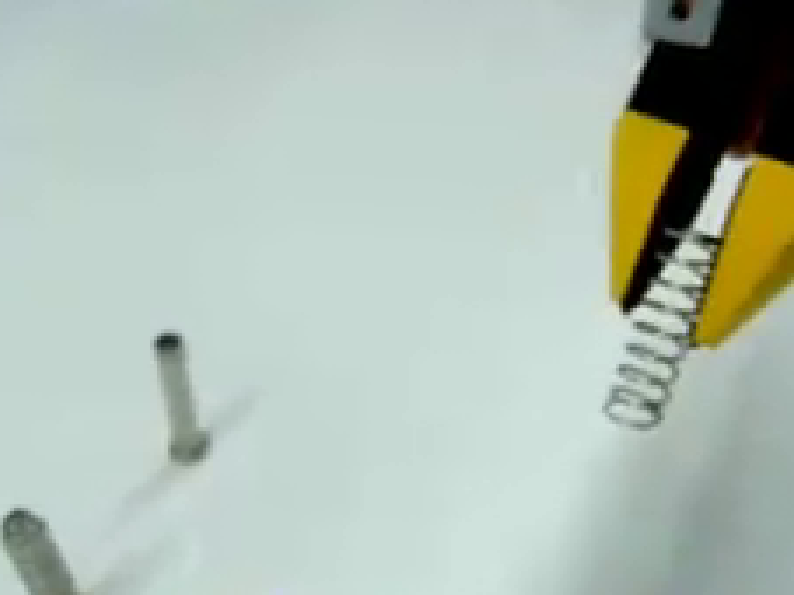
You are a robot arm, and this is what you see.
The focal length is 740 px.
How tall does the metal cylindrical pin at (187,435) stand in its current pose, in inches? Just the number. 2.2
